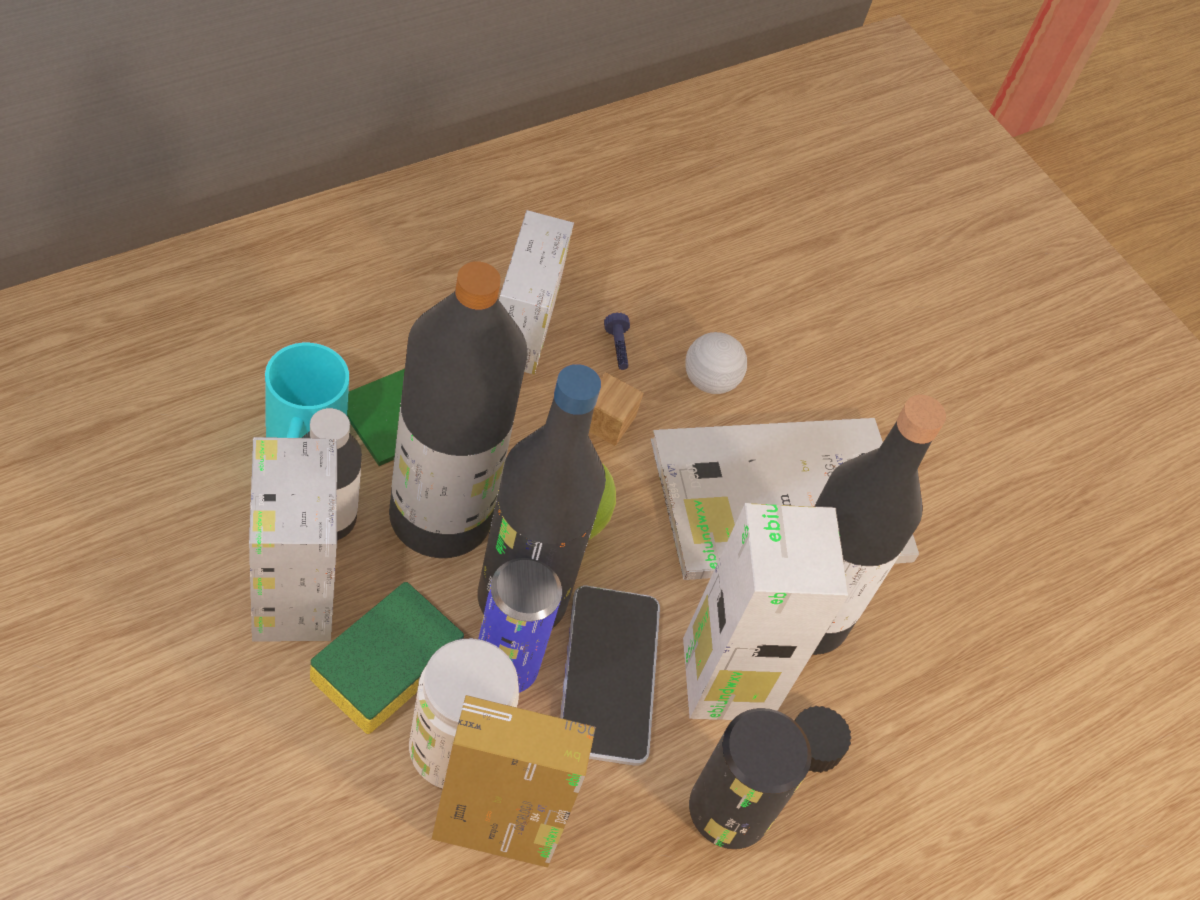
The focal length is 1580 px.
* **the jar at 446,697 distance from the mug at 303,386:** 36 cm
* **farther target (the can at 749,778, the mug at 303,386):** the mug
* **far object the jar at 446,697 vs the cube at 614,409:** the cube
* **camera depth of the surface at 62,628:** 122 cm
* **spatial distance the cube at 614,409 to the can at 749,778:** 39 cm
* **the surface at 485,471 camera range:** 122 cm
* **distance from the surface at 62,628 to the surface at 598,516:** 43 cm
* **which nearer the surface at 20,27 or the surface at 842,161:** the surface at 20,27
